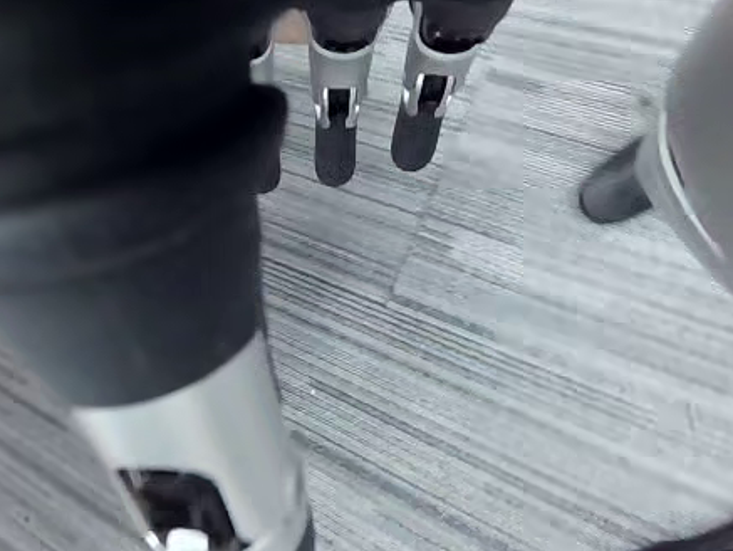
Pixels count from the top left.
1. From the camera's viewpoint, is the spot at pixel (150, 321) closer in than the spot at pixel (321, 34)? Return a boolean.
true
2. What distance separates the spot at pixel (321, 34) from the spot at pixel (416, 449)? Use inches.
19.9
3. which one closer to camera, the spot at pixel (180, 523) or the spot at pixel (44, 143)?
spot at pixel (44, 143)
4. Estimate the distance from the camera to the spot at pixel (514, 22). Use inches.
23.6
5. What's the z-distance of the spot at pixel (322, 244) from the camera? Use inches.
24.5
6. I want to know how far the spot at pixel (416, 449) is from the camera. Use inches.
22.3
